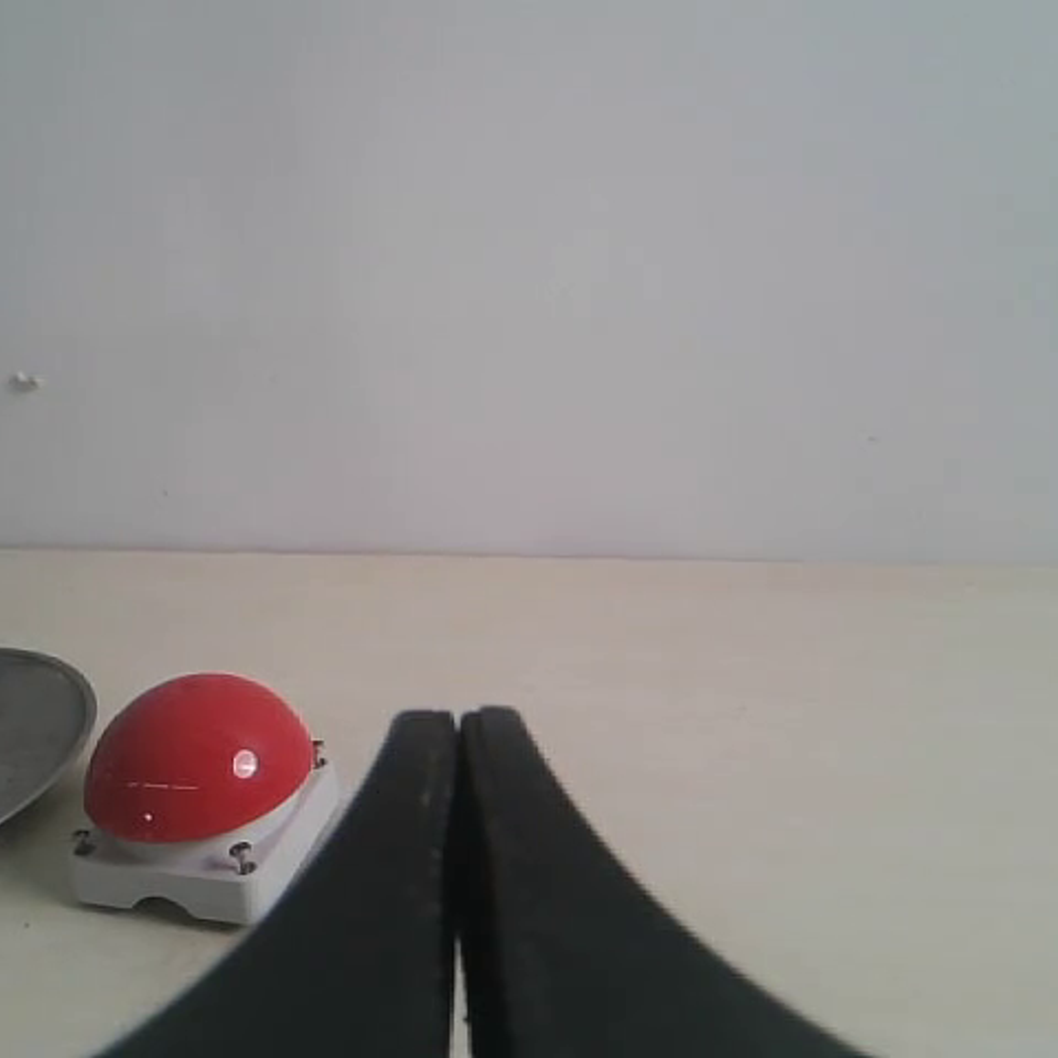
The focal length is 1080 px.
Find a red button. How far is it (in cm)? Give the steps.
Pixel: (208, 750)
Edge pixels: (91, 758), (314, 758)
Size in the image = 314 - 91 = 223 px
True size ≈ 8.8 cm
Depth = focal length · true size / size in the image = 1080 · 8.8 / 223 = 42.6 cm
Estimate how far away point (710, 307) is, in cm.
64.1
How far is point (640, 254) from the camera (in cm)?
63.6
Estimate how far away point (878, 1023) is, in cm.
35.8
